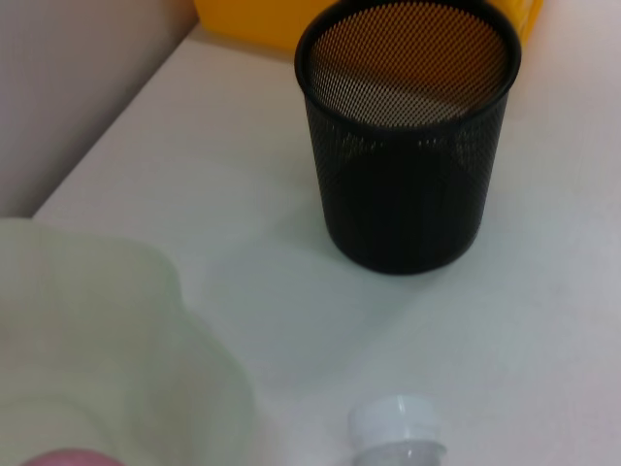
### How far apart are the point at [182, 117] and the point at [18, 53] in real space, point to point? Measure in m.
Estimated: 0.095 meters.

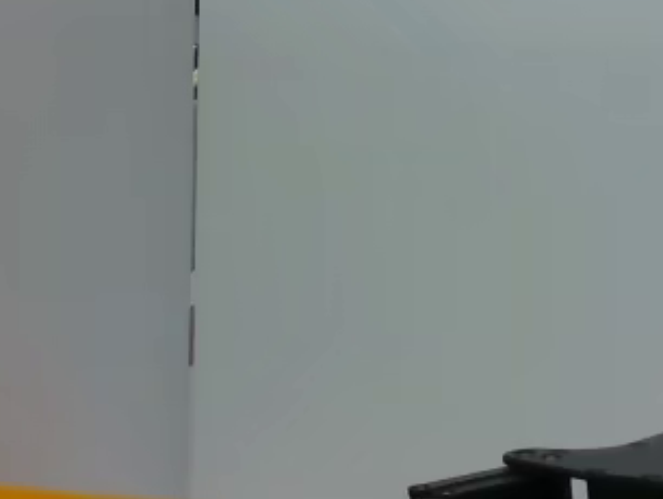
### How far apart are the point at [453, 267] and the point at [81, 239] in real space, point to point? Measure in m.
Estimated: 0.253 meters.

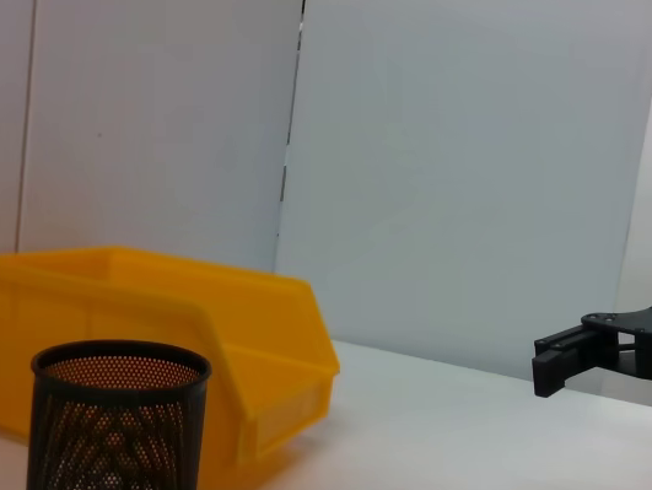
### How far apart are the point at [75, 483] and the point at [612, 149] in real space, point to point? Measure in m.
Estimated: 0.648 meters.

